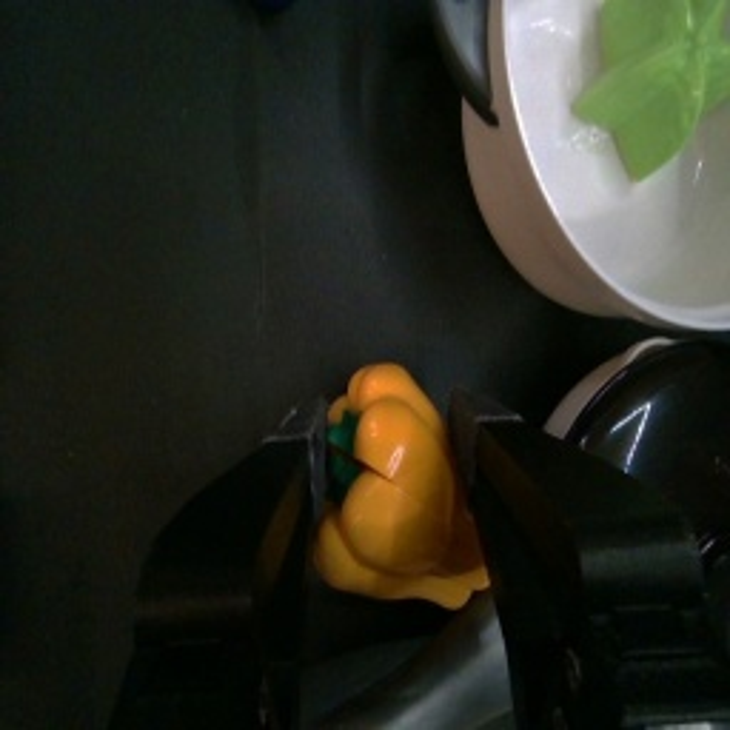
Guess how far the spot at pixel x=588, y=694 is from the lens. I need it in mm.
About 71 mm

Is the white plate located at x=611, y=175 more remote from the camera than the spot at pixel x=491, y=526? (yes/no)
Yes

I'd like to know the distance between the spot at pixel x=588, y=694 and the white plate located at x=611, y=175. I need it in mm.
About 135 mm

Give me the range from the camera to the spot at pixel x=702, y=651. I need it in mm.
About 67 mm

